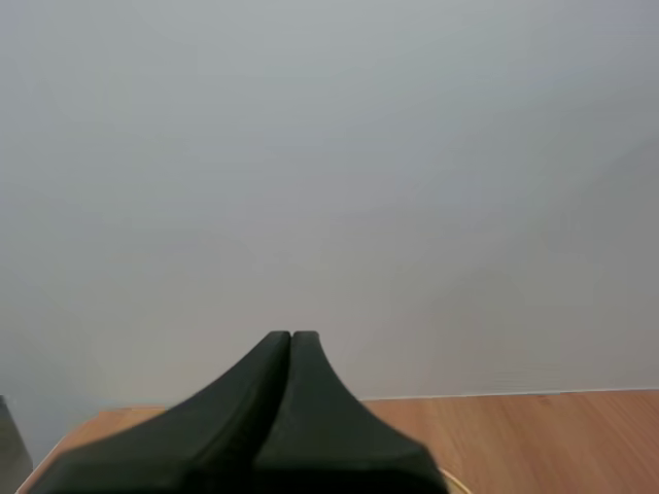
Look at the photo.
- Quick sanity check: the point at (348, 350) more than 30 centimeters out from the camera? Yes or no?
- yes
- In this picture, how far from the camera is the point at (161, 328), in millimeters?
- about 425 millimeters
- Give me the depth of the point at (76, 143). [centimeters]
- about 35.7 centimeters
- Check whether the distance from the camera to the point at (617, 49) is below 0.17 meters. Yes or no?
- no
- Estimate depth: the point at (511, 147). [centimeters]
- about 36.3 centimeters
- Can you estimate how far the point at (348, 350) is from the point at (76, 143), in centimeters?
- about 33.2 centimeters
